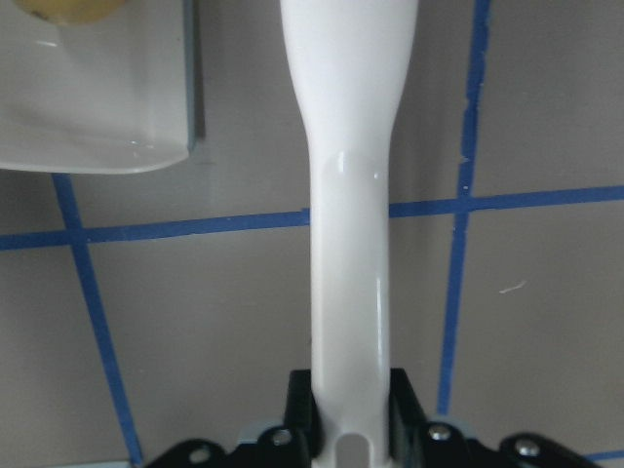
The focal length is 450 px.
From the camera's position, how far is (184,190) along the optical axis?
266mm

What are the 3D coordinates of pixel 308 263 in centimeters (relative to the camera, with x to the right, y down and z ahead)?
(-0.3, 1.8, 29.4)

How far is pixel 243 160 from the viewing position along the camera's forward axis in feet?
0.860

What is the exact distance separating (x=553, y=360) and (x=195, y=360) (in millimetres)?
267

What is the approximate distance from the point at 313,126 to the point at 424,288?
201 millimetres

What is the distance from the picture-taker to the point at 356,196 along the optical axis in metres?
0.132

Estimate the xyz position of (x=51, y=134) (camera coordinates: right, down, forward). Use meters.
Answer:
(-0.143, -0.056, 0.247)

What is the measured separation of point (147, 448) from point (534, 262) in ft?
1.030

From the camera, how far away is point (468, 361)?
0.338 m

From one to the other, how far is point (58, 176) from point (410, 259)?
8.64 inches

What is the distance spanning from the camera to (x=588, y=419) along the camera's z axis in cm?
37.5

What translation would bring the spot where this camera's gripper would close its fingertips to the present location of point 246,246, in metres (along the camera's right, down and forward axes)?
(-0.054, -0.051, 0.124)

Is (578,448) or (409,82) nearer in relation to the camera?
(409,82)

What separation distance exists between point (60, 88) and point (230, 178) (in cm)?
10.0

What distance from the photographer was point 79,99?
0.241 meters

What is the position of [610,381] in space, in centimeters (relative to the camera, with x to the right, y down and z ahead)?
(23.8, 11.7, 36.0)

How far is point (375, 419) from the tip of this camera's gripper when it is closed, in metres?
0.030

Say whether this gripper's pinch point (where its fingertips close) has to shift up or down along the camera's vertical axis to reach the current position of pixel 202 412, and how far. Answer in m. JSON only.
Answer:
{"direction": "down", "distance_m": 0.074}

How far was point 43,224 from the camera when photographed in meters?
0.267

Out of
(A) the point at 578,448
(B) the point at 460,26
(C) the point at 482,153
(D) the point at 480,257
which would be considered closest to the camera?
(B) the point at 460,26

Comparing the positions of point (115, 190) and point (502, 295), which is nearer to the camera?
point (115, 190)

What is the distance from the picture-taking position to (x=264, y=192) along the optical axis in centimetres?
27.1

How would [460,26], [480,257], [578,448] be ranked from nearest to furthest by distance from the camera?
[460,26], [480,257], [578,448]

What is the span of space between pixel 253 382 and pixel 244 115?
18.9cm

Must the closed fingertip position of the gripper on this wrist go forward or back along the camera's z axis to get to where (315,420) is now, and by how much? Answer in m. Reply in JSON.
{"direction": "back", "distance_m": 0.028}

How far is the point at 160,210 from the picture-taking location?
0.270 metres

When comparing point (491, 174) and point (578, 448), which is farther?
point (578, 448)
